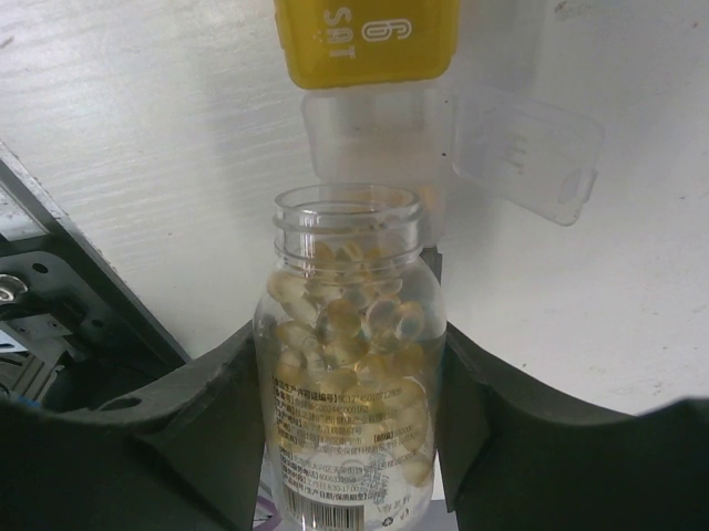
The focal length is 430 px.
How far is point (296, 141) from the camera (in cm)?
14.6
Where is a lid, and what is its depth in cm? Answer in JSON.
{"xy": [530, 152], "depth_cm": 14.4}
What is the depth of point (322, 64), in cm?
10.4
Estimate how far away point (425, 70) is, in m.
0.105
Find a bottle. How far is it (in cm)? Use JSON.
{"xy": [350, 318], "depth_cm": 9.7}
